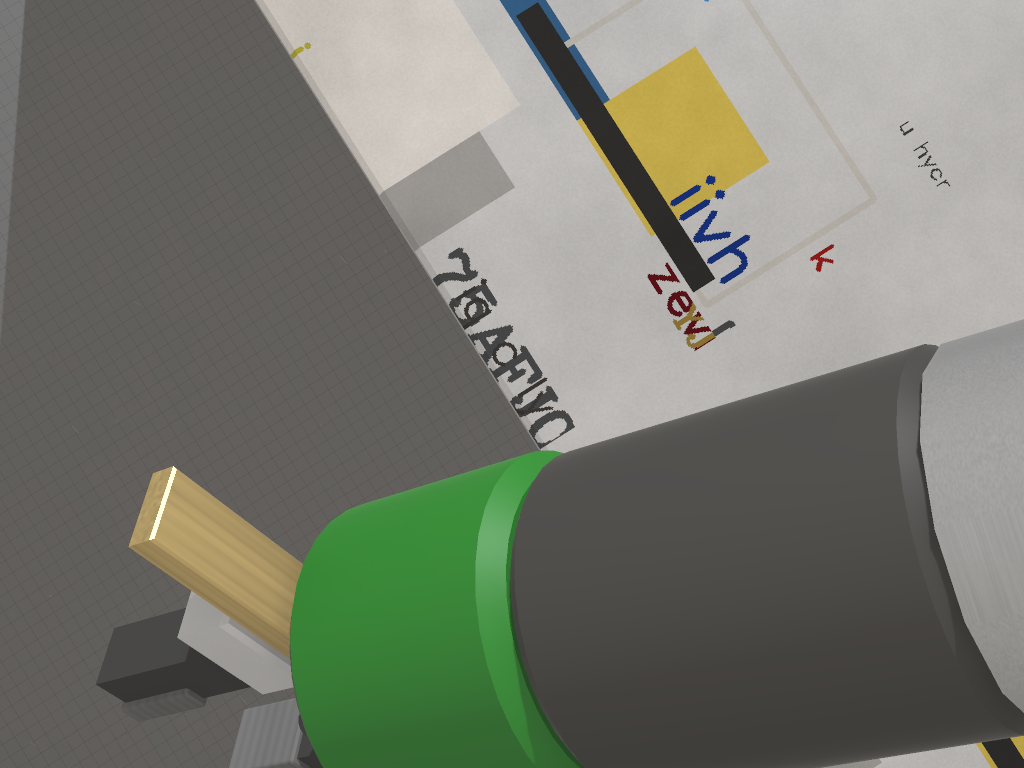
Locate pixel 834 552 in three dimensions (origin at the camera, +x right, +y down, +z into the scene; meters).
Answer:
(0.045, 0.023, 0.220)

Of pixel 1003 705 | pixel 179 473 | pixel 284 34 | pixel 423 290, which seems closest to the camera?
pixel 1003 705

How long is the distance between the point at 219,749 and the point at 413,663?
1.196 meters

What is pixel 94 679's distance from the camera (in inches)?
55.03

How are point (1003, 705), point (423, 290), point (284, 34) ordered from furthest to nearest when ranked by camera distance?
point (423, 290) → point (284, 34) → point (1003, 705)

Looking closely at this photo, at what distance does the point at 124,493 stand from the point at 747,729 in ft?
4.039

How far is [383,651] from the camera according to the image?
0.855 feet

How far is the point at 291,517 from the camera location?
4.607 ft

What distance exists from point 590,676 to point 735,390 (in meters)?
0.261

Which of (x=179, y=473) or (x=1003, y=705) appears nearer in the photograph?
(x=1003, y=705)

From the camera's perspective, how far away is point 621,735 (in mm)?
244

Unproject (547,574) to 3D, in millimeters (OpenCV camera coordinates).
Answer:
(6, 30, 247)

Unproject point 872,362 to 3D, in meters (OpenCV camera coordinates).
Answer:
(0.054, -0.003, 0.239)

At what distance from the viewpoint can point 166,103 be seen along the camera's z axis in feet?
4.663

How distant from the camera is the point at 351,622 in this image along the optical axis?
26.6 centimetres

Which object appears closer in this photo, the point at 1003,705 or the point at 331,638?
the point at 1003,705

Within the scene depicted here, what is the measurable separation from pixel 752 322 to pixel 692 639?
272mm

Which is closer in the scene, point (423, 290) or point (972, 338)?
point (972, 338)

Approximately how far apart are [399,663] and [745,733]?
58 mm

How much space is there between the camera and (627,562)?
9.39 inches

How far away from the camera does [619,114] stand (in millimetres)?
496

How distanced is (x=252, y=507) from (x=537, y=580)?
46.58 inches

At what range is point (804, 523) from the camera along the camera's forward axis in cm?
22.3
